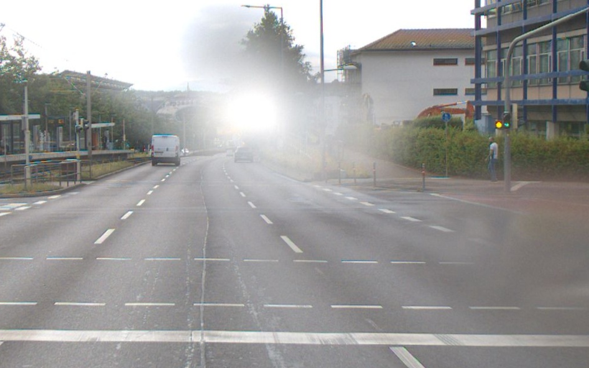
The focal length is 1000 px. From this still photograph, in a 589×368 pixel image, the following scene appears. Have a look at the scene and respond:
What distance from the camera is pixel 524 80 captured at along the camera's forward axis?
2020 inches

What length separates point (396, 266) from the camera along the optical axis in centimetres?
1357

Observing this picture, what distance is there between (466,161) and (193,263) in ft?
113

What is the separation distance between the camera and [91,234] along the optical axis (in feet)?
57.7

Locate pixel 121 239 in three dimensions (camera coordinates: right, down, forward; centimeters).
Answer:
(-295, 89, 1702)

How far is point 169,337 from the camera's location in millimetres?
8206

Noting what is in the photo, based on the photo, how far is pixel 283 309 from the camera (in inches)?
387

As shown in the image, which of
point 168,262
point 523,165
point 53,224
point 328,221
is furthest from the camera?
point 523,165

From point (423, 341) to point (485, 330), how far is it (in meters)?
0.88

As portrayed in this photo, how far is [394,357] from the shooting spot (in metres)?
7.62

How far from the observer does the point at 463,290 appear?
11480mm

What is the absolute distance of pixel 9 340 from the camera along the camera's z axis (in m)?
8.01

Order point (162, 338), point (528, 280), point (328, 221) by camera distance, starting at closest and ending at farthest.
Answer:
point (162, 338)
point (528, 280)
point (328, 221)

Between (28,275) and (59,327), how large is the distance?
348 cm

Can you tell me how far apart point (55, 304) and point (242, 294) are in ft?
6.80

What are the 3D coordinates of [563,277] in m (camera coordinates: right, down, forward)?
(3.30, 1.09, 12.69)

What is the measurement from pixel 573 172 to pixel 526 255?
26.1 m

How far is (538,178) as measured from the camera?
40502 millimetres

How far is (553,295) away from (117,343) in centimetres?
527

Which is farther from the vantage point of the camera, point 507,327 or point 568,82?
point 568,82

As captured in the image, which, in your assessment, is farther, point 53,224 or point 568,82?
point 568,82

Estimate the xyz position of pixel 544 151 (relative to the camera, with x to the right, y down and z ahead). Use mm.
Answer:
(9999, -1263, 41130)

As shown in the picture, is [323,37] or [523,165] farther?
[323,37]
